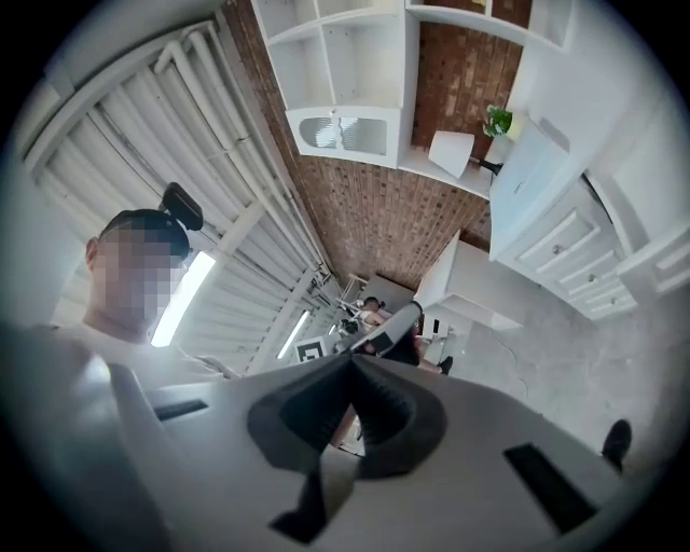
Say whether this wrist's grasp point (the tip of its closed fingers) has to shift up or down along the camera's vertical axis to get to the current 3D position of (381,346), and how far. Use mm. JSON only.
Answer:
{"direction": "down", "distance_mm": 32}

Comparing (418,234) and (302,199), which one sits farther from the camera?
(302,199)

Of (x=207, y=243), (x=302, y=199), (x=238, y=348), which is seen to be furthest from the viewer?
(x=238, y=348)

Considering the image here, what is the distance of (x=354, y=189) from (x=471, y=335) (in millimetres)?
2007

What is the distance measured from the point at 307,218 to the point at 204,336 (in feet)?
7.271

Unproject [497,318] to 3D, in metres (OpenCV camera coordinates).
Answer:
(1.151, 0.344, 1.018)

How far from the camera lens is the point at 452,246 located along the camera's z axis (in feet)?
4.028

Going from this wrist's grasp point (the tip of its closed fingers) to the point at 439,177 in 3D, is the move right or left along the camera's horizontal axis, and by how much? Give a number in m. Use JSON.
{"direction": "right", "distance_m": 0.431}

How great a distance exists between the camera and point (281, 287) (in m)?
2.898

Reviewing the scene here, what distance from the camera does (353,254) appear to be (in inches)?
103.75

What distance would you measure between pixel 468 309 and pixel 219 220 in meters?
2.554

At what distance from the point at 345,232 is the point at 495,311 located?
184.1 cm

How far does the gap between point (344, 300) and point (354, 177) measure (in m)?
2.358

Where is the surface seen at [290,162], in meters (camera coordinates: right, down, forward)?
(-0.638, -1.170, 1.432)

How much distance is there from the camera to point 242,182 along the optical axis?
57.11 inches

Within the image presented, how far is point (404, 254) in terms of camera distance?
75.48 inches

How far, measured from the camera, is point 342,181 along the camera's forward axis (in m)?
1.397

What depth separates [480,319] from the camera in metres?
1.145

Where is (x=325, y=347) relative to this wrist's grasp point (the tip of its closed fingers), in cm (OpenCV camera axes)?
(-3.0, 4.5, 10.1)

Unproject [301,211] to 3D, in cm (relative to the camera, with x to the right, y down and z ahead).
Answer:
(-67.8, -84.6, 204.1)

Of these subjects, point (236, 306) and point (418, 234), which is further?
point (236, 306)

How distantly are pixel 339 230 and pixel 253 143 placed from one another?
1412 millimetres

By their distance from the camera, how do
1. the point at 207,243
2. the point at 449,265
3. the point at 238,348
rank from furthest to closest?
1. the point at 238,348
2. the point at 207,243
3. the point at 449,265

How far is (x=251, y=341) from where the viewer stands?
2644 millimetres

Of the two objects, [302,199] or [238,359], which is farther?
[238,359]

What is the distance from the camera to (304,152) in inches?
34.64

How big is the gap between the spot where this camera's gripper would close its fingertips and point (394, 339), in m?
0.096
